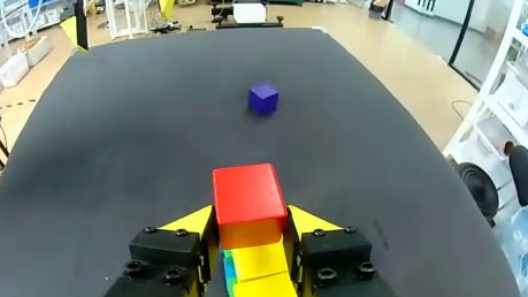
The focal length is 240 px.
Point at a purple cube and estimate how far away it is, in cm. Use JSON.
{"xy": [264, 94], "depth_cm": 32.6}
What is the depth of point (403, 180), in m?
0.265
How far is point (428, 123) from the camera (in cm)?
161.5
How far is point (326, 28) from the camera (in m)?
2.895
